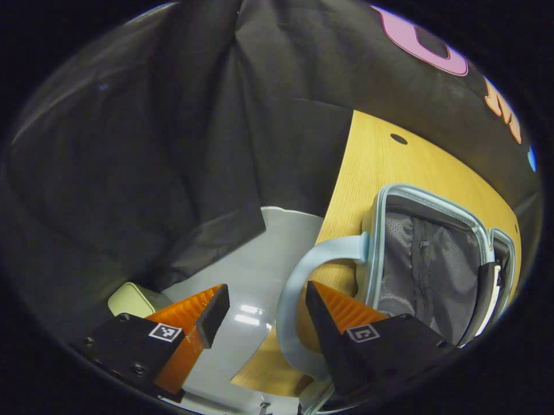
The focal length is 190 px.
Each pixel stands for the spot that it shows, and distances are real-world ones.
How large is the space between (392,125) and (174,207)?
739 mm

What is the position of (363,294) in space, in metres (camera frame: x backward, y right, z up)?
(-0.115, 0.067, -0.074)

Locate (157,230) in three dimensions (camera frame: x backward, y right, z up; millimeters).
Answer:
(-471, -359, -77)

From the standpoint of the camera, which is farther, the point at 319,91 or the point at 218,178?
the point at 218,178

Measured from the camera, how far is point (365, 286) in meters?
0.116

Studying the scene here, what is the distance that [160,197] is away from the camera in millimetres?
432

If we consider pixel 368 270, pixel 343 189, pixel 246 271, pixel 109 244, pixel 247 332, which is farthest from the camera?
pixel 246 271

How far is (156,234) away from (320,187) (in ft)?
2.224

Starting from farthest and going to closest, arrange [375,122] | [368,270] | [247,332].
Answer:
[247,332] > [375,122] > [368,270]

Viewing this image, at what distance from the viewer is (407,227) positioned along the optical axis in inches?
6.94

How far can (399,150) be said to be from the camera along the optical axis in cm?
35.2

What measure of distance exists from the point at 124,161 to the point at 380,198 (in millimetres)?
450

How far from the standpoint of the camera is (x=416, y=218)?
0.590 ft

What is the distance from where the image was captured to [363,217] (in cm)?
22.3

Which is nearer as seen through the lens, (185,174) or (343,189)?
(343,189)

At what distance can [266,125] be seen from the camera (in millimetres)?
609

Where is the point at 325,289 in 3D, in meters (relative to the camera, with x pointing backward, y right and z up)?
(-0.117, 0.036, -0.066)

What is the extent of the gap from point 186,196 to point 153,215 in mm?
129

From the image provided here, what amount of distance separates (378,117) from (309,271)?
1.975ft

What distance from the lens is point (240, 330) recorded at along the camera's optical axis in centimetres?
58.4

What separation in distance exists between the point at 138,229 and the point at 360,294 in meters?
0.525

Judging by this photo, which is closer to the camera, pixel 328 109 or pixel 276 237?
pixel 328 109

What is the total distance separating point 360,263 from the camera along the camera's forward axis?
0.143 metres
